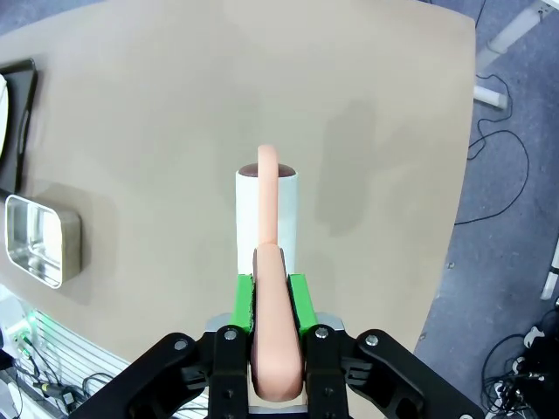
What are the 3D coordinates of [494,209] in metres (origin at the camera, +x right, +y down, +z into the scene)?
(0.841, -0.022, 1.053)

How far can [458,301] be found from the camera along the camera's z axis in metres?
1.12

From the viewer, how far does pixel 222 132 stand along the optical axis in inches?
14.63

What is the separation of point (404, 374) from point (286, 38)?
0.37 meters

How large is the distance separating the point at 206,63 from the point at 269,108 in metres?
0.11

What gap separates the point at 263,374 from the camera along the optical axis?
9.6cm

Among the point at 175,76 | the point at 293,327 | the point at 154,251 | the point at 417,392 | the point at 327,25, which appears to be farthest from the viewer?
the point at 154,251

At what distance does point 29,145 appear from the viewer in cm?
45.3

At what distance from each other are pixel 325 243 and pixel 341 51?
0.23m

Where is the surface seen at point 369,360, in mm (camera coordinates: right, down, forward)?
(30, 49, 97)

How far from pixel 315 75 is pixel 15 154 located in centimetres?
58.2

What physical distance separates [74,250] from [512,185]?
1.39 metres

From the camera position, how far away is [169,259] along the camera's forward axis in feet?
1.33

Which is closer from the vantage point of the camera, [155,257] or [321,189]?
[321,189]

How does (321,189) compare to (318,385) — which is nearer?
(318,385)

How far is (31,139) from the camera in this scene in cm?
45.0

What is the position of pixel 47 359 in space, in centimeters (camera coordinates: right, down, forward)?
(-71.9, 44.6, 71.4)

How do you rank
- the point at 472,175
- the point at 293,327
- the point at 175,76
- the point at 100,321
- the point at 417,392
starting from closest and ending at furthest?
1. the point at 417,392
2. the point at 293,327
3. the point at 175,76
4. the point at 100,321
5. the point at 472,175

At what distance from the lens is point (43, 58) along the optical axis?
42.8 cm

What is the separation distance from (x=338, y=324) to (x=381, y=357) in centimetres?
2.5

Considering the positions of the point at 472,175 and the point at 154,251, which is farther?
the point at 472,175

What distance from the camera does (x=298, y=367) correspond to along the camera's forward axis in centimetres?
9.9

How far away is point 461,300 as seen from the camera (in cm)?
111.7
